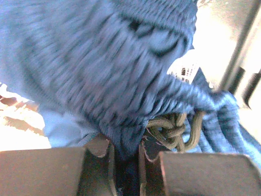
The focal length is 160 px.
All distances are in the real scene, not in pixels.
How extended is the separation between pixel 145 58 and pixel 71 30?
0.051 meters

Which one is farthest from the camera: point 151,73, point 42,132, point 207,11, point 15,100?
point 42,132

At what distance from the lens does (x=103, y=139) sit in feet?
0.294

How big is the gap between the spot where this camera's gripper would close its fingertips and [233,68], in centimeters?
11.4

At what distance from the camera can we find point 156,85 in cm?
9.2

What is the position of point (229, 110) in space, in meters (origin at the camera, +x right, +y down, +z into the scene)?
(0.078, 0.009, 0.125)

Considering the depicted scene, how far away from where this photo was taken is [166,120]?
0.114m

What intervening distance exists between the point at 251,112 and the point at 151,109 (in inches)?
5.04

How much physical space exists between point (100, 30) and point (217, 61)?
11.8 cm

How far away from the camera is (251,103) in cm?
14.5

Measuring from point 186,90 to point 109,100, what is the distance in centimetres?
4.7

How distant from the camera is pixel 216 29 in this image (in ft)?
0.456

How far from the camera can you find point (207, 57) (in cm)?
15.2

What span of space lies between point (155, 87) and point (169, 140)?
0.148 ft

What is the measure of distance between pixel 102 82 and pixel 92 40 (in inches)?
1.08

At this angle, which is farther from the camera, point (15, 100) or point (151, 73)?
point (15, 100)

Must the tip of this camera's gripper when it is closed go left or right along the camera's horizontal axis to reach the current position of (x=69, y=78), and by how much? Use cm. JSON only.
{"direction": "left", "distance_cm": 3.8}

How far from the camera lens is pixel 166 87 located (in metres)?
0.094

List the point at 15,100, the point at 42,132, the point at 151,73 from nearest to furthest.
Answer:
the point at 151,73
the point at 15,100
the point at 42,132

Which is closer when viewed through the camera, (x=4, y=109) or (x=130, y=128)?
(x=130, y=128)

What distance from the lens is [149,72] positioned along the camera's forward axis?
0.300ft

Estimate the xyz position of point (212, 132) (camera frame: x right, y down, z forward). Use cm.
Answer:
(6.9, 2.8, 13.4)

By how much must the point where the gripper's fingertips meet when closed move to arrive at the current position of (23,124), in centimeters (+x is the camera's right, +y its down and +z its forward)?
(-16.2, 1.9, 9.1)

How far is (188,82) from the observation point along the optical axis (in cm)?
9.9

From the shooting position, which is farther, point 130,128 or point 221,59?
point 221,59

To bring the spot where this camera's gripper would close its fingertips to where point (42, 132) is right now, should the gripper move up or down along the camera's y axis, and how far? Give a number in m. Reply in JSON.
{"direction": "down", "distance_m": 0.032}

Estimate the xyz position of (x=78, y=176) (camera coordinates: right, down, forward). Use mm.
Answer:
(-13, 19, 39)
